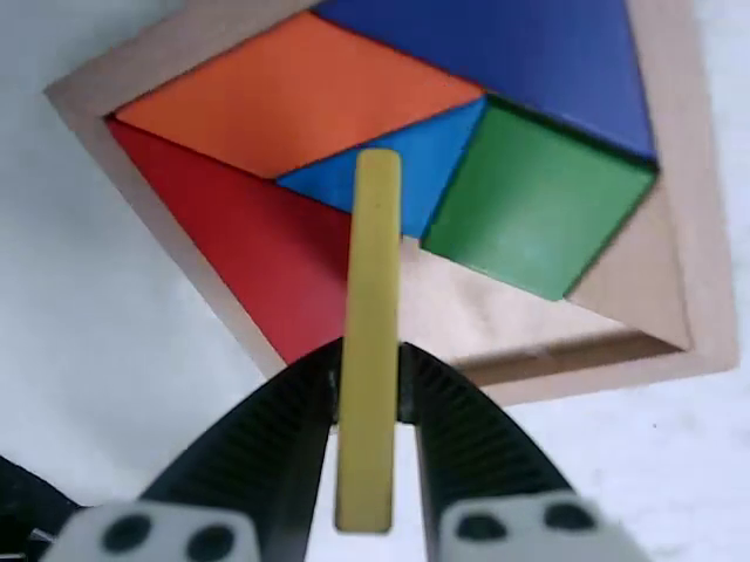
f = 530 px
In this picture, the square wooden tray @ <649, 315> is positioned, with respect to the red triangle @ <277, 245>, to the right.
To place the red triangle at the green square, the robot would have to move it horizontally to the right in the image.
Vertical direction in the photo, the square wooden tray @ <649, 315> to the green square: up.
